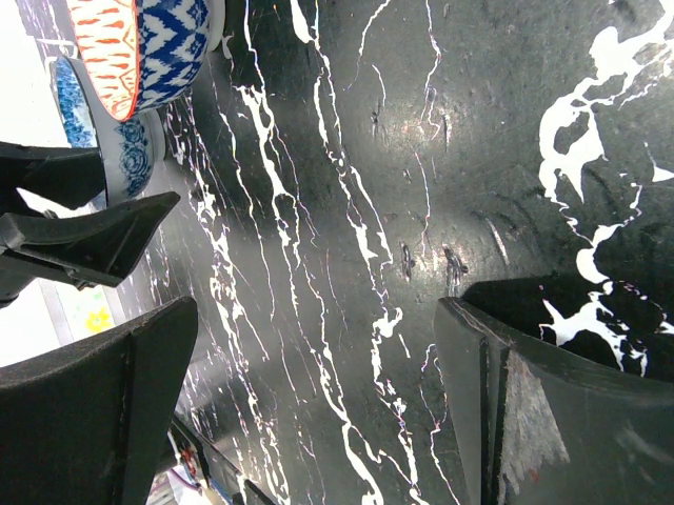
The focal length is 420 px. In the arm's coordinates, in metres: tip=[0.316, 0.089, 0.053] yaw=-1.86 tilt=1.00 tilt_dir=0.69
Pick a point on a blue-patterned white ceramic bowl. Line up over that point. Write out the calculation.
Blue-patterned white ceramic bowl: at (132, 144)
Spot straight below the gripper: (392, 274)
Error right in the image: about -0.220 m
Error up in the image: about 0.032 m
Image right, in the arm's axes = (cos(yaw), sin(yaw)) = (cos(-1.86), sin(-1.86)) = (-0.285, -0.958)
Image up, in the arm's axes = (-sin(yaw), cos(yaw)) = (0.958, -0.285)
Move = error right * image right + error up * image up = -0.220 * (-0.285, -0.958) + 0.032 * (0.958, -0.285) = (0.093, 0.202) m
Target = tip + move = (0.316, 0.089) + (0.093, 0.202) = (0.409, 0.291) m
Distance to move = sqrt(0.093^2 + 0.202^2) = 0.222 m
Lined up before moving (within 0.02 m)? 0.222 >= 0.02, so no
